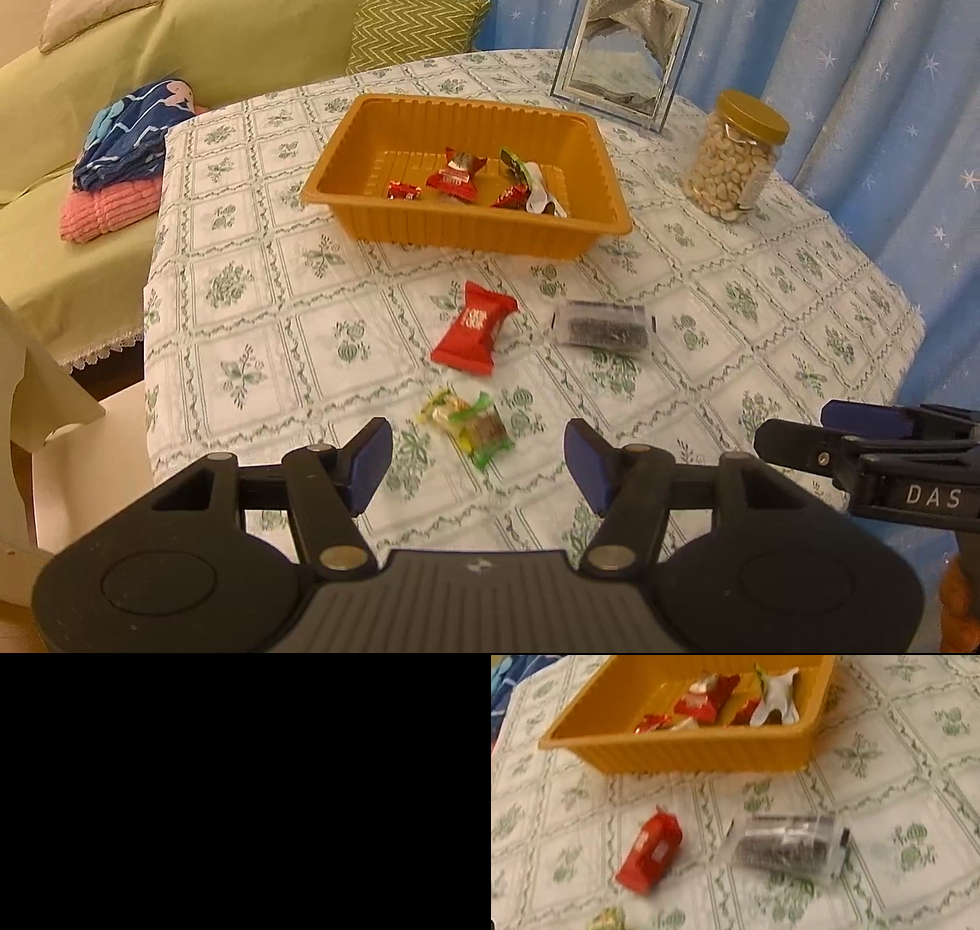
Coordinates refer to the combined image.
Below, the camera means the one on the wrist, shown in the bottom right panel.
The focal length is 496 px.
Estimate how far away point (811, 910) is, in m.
0.311
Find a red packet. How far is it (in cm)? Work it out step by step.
Position in the image: (651, 852)
Edge pixels: (631, 891), (674, 815)
Size in the image = √((674 − 631)² + (891 − 815)²) = 87 px
Physical size ≈ 6.6 cm
Distance = focal length × physical size / size in the image = 496 × 6.6 / 87 = 37.6 cm
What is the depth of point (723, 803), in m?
0.398
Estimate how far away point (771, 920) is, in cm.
31.4
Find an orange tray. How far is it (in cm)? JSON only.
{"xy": [607, 761], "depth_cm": 44.6}
